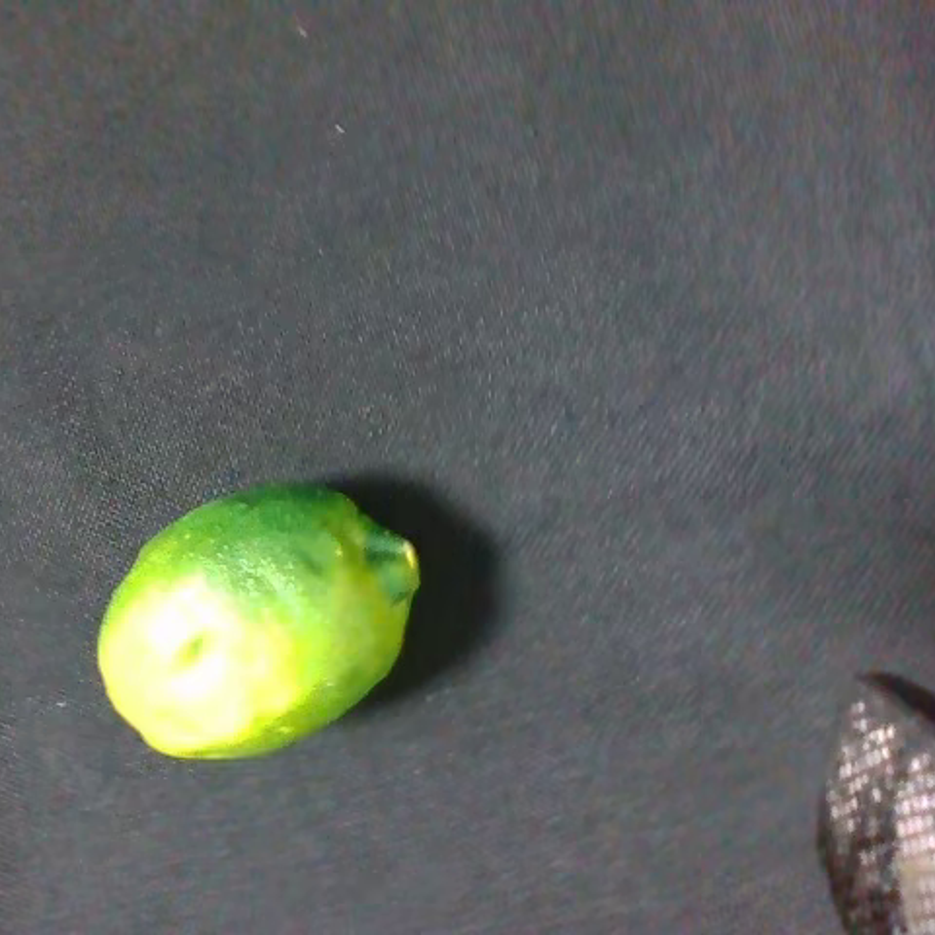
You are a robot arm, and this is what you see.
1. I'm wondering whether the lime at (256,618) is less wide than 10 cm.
Yes.
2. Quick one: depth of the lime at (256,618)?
Roughly 27.1 cm from the viewpoint.
